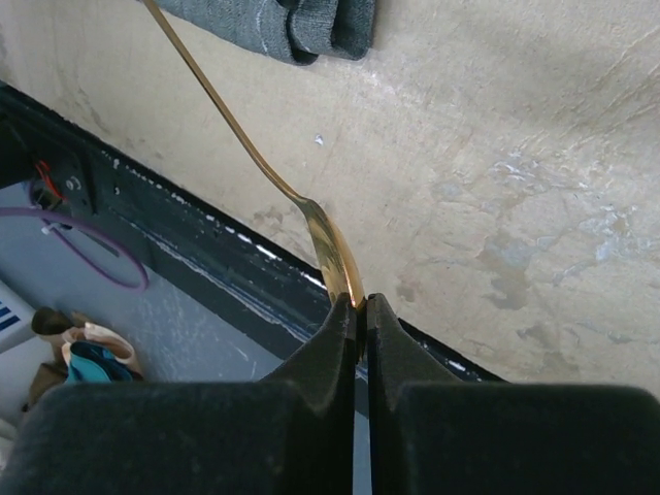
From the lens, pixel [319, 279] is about 32.2 centimeters away.
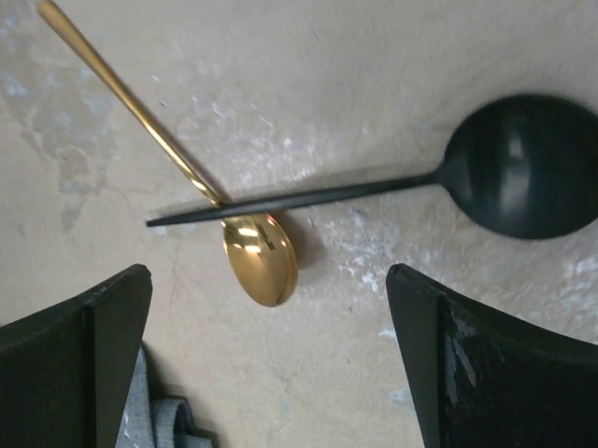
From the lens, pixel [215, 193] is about 20.9 centimeters away.
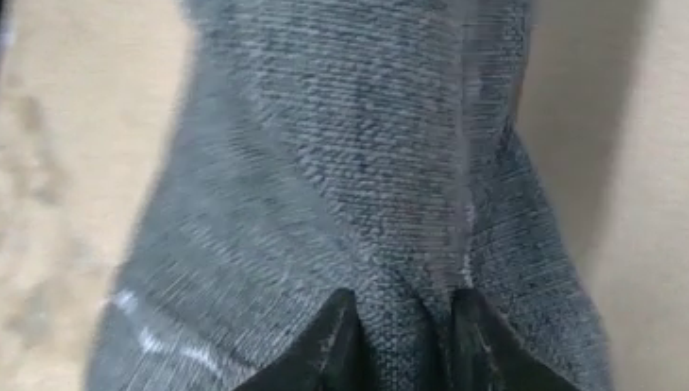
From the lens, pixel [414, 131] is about 12.9 centimeters away.
